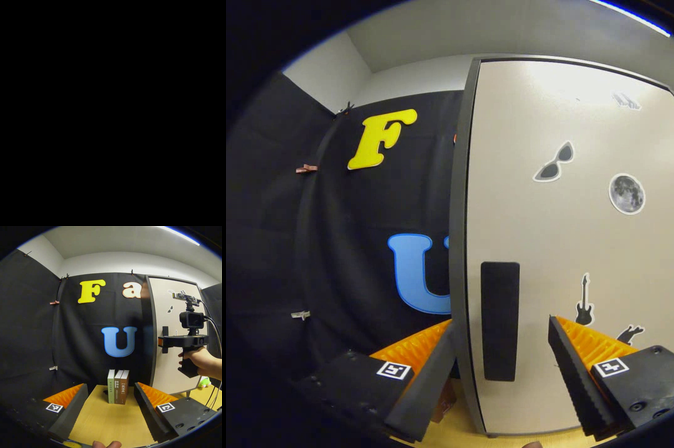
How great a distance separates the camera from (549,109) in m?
0.164

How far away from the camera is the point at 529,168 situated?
0.534 ft

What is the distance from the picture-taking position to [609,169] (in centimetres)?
14.2

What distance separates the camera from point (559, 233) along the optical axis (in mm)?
151

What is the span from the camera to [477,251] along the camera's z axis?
0.536 ft

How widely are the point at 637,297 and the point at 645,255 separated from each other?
0.166 feet

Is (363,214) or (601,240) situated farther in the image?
(363,214)

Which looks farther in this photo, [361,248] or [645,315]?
[361,248]

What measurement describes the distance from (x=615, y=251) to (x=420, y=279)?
57.1 centimetres

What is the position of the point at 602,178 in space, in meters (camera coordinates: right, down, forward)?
(0.140, -0.052, 0.143)

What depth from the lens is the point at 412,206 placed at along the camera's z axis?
0.641 meters

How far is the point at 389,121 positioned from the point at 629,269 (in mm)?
851

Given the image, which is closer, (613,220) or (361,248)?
(613,220)

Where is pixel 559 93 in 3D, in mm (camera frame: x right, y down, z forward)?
(114, -181, 163)

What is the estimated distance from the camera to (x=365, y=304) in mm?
638

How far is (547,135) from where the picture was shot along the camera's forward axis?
162mm

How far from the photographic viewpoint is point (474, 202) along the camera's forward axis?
0.169 metres

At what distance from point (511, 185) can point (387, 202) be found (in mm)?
548

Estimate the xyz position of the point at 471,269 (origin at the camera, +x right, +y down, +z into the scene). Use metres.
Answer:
(0.017, 0.043, 0.161)

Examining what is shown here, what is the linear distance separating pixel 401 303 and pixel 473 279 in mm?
562

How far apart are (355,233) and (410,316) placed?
369 millimetres
